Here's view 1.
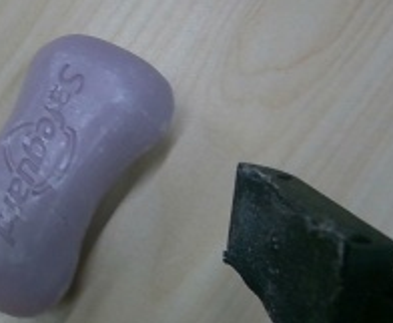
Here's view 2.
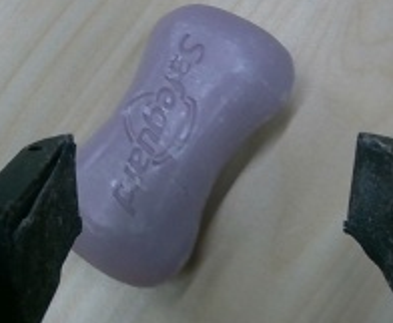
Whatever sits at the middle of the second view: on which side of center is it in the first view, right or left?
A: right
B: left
B: left
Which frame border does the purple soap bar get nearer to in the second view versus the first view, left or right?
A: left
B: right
B: right
